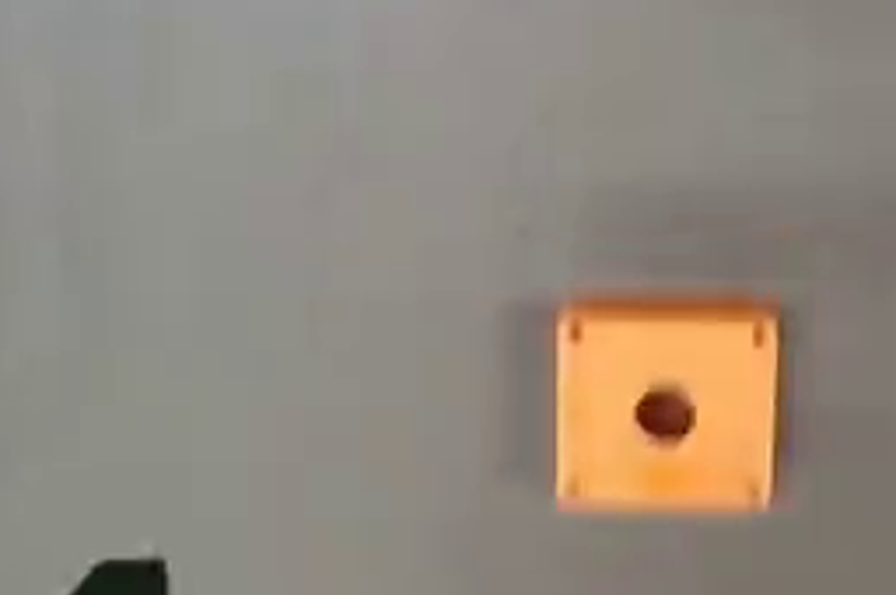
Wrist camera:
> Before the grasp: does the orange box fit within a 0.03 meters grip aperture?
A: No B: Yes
A
